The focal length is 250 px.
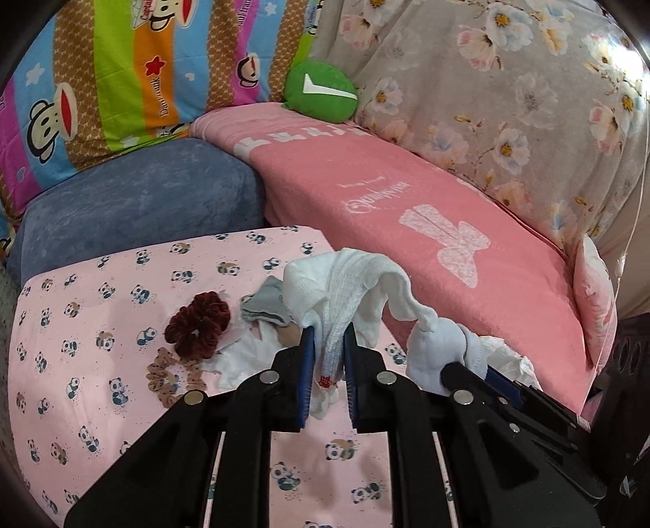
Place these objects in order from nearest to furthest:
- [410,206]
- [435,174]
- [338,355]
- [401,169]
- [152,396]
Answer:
1. [338,355]
2. [152,396]
3. [410,206]
4. [401,169]
5. [435,174]

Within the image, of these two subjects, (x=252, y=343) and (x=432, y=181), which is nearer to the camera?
(x=252, y=343)

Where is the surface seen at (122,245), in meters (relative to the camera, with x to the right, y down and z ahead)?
(-0.427, -0.044, 0.381)

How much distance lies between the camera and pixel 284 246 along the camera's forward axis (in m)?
0.43

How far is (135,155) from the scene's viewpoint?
1.835 feet

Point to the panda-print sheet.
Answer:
(81, 325)

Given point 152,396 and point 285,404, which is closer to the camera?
point 285,404

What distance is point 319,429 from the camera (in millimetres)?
241

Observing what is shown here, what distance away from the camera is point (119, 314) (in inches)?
9.95

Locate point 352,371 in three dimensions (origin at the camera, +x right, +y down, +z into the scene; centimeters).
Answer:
(0.8, 3.8, 8.6)

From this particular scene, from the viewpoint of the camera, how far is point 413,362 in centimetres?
14.9

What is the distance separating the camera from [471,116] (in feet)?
2.34

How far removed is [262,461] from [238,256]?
372mm

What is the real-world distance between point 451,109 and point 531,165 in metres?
0.38

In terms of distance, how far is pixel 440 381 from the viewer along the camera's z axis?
0.14 m

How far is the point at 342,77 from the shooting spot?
92.6 cm

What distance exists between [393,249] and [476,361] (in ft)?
1.08

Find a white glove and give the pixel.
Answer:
(345, 284)

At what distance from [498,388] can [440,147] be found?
100.0cm
